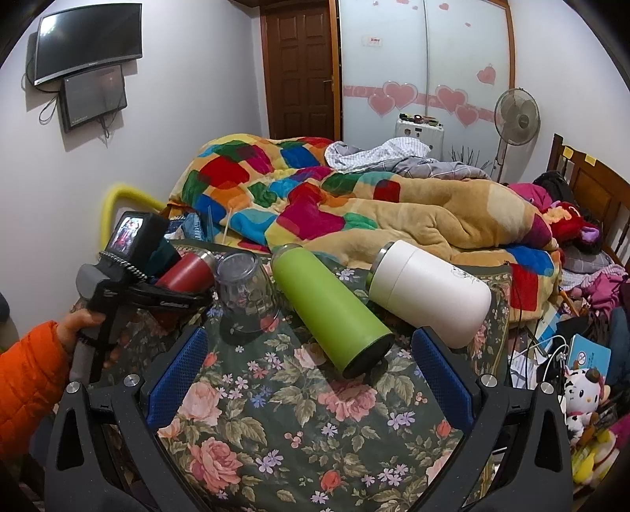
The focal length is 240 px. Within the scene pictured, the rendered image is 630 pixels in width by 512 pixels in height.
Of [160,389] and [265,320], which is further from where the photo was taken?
[265,320]

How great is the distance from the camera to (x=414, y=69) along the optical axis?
4.466 feet

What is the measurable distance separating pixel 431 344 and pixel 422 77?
216.3 centimetres

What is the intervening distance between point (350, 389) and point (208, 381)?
0.16 meters

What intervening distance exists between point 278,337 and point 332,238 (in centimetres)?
30.6

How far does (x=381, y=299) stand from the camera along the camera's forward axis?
263mm

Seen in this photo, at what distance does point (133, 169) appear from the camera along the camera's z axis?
3.710ft

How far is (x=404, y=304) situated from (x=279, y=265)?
0.15 m

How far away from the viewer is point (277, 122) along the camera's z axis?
255.3cm

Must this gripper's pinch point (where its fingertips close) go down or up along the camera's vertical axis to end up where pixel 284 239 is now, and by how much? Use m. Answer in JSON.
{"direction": "up", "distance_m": 0.085}

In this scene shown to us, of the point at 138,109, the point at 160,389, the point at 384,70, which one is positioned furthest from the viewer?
the point at 384,70

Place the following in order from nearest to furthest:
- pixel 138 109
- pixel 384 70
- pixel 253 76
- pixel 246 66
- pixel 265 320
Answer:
pixel 265 320, pixel 138 109, pixel 384 70, pixel 246 66, pixel 253 76

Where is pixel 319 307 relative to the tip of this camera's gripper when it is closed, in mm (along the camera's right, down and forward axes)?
(12, 12, 118)

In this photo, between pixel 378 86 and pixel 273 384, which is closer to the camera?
pixel 273 384

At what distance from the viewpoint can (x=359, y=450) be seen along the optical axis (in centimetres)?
17.7

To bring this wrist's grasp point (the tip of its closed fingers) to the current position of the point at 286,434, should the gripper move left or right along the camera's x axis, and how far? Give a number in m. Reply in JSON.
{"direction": "left", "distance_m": 0.022}

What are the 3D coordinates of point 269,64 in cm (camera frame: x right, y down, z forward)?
(-43.4, -222.9, 208.2)

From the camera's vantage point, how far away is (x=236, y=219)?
2.065 ft

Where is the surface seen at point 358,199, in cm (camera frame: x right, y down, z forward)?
(14.9, -17.6, 68.5)

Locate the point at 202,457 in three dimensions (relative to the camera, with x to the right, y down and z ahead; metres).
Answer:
(-0.109, 0.203, 0.172)

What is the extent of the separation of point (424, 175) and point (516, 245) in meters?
0.35

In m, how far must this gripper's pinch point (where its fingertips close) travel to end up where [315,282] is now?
0.14

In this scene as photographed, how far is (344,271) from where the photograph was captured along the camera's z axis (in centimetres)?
35.7

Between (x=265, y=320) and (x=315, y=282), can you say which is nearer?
(x=315, y=282)

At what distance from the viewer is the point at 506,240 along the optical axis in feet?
1.58

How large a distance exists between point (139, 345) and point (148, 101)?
62.47 inches

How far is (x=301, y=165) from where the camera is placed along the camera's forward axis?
951mm
